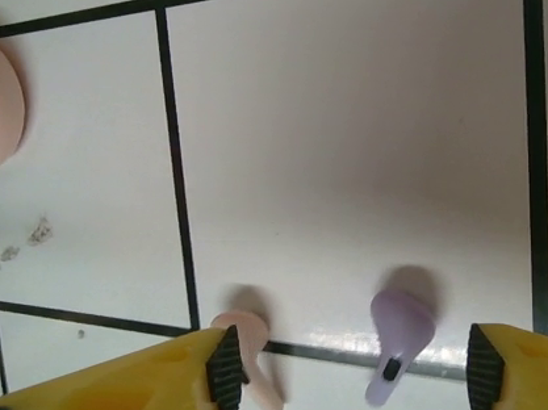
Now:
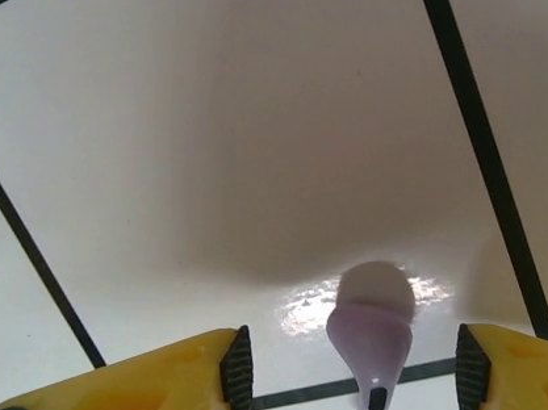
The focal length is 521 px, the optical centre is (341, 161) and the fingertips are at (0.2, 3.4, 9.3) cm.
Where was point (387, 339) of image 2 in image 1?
[413, 324]
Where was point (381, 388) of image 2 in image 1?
[397, 361]
